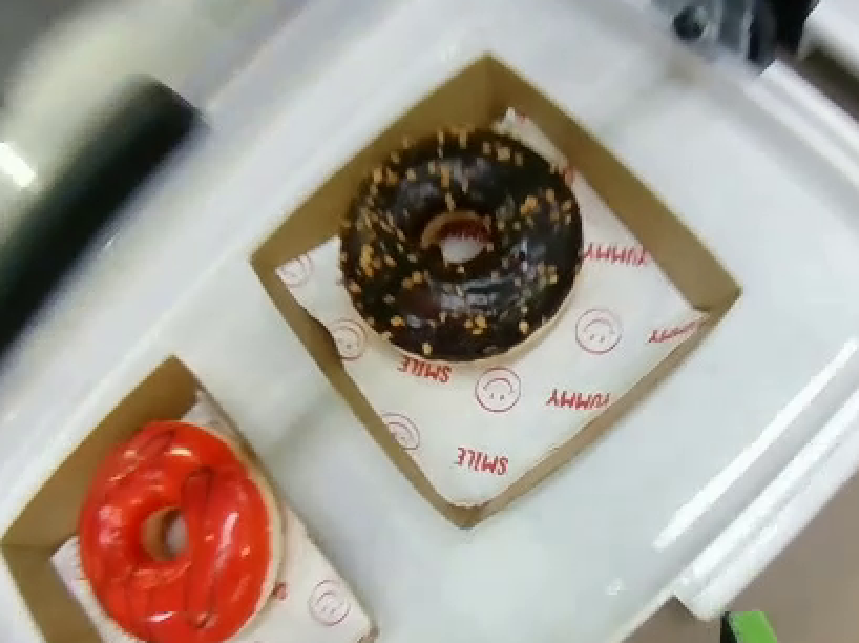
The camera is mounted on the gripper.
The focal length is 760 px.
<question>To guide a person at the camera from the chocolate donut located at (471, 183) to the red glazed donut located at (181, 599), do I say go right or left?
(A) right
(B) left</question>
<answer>B</answer>
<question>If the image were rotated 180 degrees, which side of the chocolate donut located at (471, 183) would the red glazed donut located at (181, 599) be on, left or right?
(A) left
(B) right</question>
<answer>B</answer>
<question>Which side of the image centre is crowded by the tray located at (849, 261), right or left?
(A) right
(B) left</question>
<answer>A</answer>
